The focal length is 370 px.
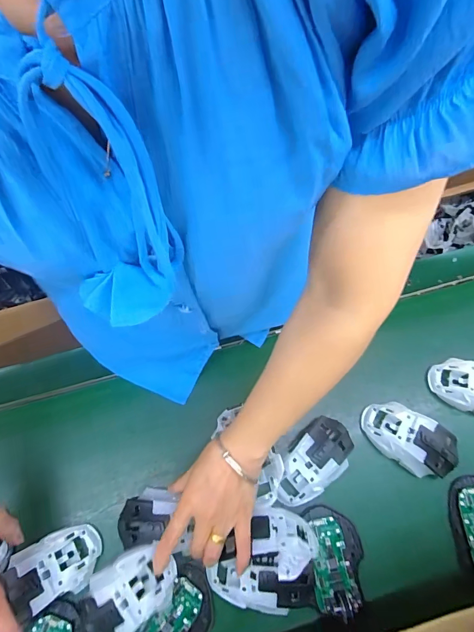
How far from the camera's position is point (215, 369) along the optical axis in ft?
1.674

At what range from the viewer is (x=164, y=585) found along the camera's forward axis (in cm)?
37.5

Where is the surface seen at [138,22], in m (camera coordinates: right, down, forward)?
(-0.035, -0.104, 0.130)

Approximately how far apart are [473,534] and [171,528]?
1.140 feet

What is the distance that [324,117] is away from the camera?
153mm

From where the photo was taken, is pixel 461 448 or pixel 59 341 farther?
pixel 59 341

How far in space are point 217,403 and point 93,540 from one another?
20.8cm

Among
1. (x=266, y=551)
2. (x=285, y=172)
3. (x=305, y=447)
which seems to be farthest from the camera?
(x=305, y=447)

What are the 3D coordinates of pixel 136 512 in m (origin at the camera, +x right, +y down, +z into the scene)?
(-0.116, 0.228, 0.424)

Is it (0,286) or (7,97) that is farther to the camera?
(0,286)

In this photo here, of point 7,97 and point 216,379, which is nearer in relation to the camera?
point 7,97

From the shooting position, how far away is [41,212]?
0.177 meters

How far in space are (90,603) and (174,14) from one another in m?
0.491

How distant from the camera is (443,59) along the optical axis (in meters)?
0.146

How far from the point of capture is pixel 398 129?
6.91 inches

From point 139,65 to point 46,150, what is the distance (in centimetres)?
5.4

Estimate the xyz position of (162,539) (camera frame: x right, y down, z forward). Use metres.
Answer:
(-0.077, 0.229, 0.375)

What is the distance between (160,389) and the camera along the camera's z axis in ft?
1.575

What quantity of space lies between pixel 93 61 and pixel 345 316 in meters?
0.206

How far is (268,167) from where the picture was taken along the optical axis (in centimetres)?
16.7

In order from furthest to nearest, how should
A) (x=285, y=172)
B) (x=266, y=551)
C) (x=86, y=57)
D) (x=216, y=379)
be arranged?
(x=216, y=379)
(x=266, y=551)
(x=285, y=172)
(x=86, y=57)

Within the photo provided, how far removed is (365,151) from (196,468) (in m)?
0.335

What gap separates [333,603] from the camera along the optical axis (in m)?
0.395
